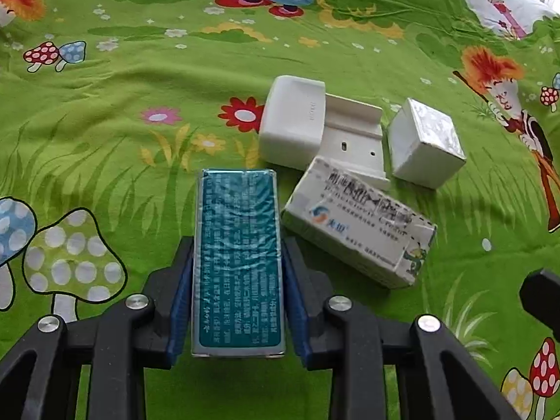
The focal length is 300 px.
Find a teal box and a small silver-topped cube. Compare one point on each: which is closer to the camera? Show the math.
Teal box: at (237, 259), depth ≈ 9.9 cm
Small silver-topped cube: at (426, 146), depth ≈ 14.7 cm
Comparison: 9.9 < 14.7
Answer: teal box
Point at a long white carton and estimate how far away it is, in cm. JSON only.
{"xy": [360, 224], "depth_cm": 12.7}
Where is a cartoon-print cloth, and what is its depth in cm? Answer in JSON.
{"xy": [94, 131], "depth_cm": 17.8}
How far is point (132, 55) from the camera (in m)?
0.23
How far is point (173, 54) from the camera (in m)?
0.23
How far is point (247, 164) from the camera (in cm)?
17.4
